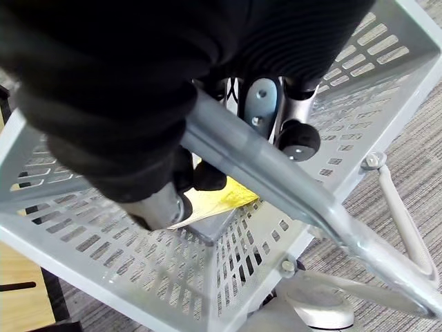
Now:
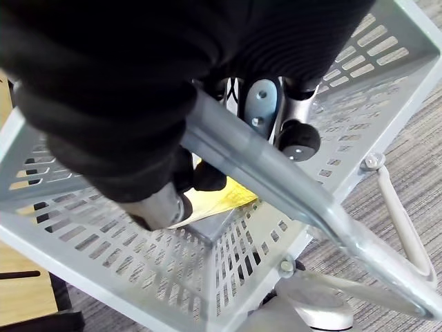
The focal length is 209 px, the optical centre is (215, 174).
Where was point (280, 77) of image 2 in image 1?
on the gripper
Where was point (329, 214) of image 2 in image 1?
[331, 213]
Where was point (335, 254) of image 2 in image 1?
[334, 251]
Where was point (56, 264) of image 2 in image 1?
moved
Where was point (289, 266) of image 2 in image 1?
[290, 266]
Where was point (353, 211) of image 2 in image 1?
[349, 208]
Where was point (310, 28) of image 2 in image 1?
on the gripper
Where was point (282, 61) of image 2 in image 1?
on the gripper
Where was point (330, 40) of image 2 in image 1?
on the gripper
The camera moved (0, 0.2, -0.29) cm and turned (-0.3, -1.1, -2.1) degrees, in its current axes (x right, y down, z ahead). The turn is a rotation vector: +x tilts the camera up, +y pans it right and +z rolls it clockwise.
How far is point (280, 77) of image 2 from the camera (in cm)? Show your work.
Same point in image 1: it moves with the camera, so can't triangulate
Estimated depth ≈ 8.0 cm
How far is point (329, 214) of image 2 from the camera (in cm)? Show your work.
Same point in image 1: (331, 213)
Lens distortion: small
Corrected for the turn = (331, 213) rotated by (0.3, 1.1, 2.1) degrees = (335, 217)
Shift in x = 335 - 329 = 6 px, too small to triangulate
Estimated depth ≈ 9.7 cm
